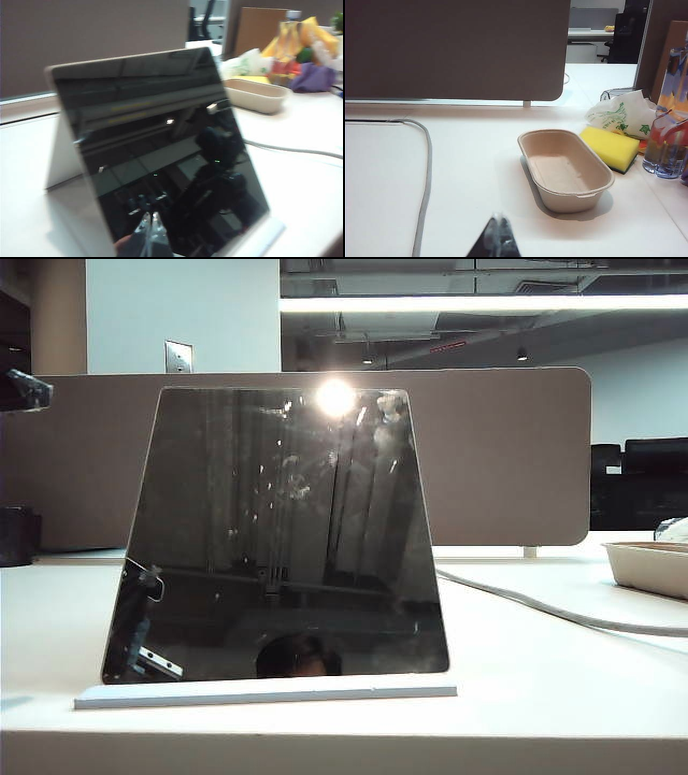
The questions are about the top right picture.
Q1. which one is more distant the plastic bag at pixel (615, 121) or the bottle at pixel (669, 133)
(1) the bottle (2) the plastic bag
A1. (2)

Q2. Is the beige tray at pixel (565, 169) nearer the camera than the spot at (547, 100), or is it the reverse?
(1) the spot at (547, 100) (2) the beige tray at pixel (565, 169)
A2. (2)

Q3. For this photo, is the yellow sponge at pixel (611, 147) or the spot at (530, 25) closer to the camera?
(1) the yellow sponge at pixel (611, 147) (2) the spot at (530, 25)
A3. (1)

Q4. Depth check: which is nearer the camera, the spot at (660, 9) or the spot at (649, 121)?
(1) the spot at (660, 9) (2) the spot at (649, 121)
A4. (2)

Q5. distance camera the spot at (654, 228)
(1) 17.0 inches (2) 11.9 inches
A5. (2)

